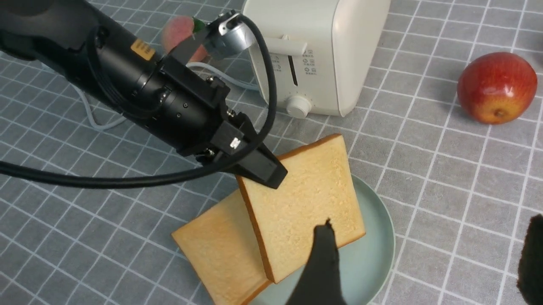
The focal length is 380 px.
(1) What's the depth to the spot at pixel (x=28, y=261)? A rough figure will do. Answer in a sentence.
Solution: The camera is 21 inches from the spot at pixel (x=28, y=261).
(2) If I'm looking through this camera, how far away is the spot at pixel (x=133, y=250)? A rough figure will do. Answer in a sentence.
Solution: The depth is 19 inches.
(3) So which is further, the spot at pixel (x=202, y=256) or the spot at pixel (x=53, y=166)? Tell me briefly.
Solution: Looks like the spot at pixel (x=53, y=166).
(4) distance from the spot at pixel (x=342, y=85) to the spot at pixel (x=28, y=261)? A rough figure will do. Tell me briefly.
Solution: Approximately 19 inches.
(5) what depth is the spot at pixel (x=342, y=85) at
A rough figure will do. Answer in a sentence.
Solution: That's 18 inches.
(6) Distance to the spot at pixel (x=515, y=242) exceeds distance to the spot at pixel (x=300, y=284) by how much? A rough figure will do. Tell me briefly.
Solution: 12 inches.
